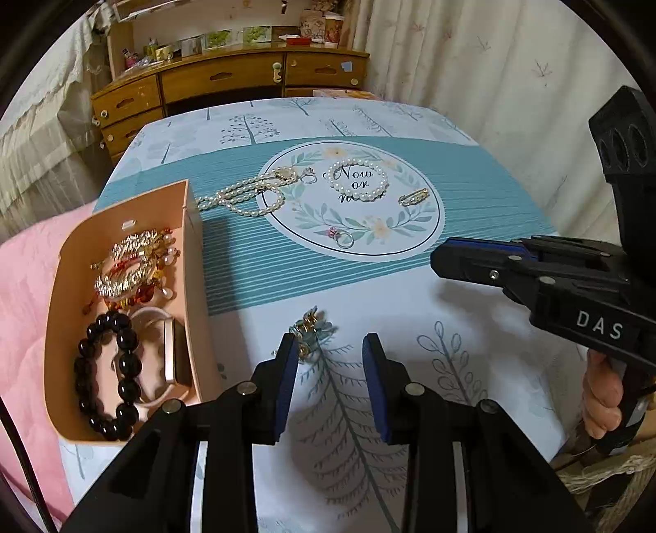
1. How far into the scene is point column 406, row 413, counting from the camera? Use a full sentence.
In camera coordinates, point column 406, row 413 has a depth of 6.9 centimeters.
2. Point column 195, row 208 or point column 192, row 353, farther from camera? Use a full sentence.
Comparing point column 192, row 353 and point column 195, row 208, the more distant object is point column 195, row 208.
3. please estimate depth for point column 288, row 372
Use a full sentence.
In this image, the depth of point column 288, row 372 is roughly 9.5 centimeters.
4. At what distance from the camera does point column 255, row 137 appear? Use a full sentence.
The z-distance from the camera to point column 255, row 137 is 29.6 centimeters.
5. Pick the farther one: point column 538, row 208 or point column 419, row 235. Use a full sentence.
Of point column 538, row 208 and point column 419, row 235, the camera is farther from point column 538, row 208.
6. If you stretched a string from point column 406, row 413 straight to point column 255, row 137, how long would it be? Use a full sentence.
Point column 406, row 413 and point column 255, row 137 sit about 35.0 centimeters from each other.
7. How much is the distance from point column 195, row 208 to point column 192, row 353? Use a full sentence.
The distance of point column 195, row 208 from point column 192, row 353 is about 12.5 centimeters.
